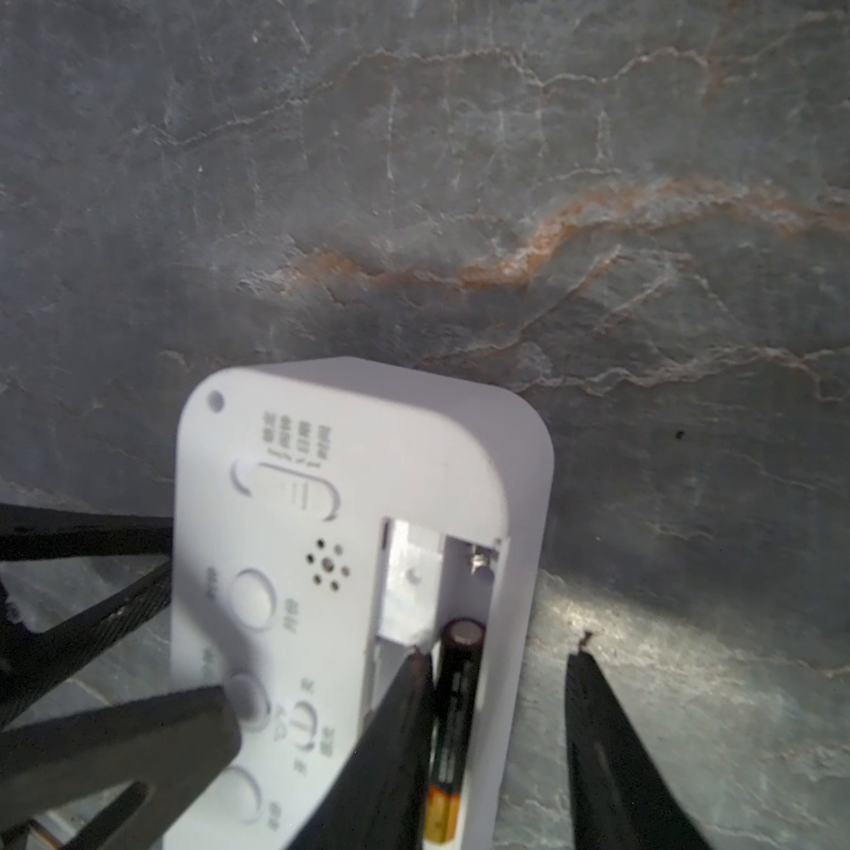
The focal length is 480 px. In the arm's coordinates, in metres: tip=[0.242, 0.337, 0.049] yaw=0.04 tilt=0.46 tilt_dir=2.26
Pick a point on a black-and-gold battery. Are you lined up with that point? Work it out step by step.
Black-and-gold battery: at (460, 642)
Going straight down, the gripper lands at: (498, 685)
Error right in the picture ≈ -0.007 m
Error up in the picture ≈ 0.009 m
Picture right, in the arm's axes = (cos(yaw), sin(yaw)) = (cos(0.04), sin(0.04)) = (0.999, 0.040)
Picture up, in the arm's axes = (-sin(yaw), cos(yaw)) = (-0.040, 0.999)
Move = error right × picture right + error up × picture up = -0.007 × (0.999, 0.040) + 0.009 × (-0.040, 0.999) = (-0.007, 0.009) m
Goal = tip + move = (0.242, 0.337) + (-0.007, 0.009) = (0.235, 0.346) m
Length of the move = √((-0.007)² + 0.009²) = 0.011 m
Lined up (within 0.02 m)? 0.011 < 0.02, so yes
